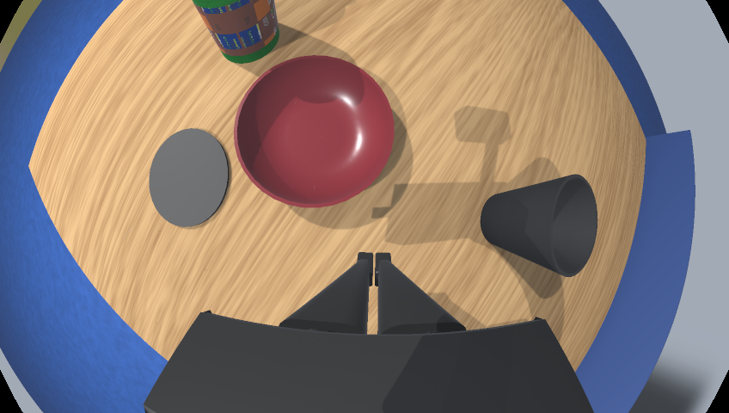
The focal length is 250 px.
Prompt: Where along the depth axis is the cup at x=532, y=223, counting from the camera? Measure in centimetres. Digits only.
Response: 16.2

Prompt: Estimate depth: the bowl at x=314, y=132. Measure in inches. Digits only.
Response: 8.4

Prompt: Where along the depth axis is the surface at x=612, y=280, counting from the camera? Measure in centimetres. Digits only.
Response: 32.5

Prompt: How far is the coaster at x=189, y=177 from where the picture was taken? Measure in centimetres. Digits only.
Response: 19.1

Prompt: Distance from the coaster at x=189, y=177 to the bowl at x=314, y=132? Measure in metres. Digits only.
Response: 0.126

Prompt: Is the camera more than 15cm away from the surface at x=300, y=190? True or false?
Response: True

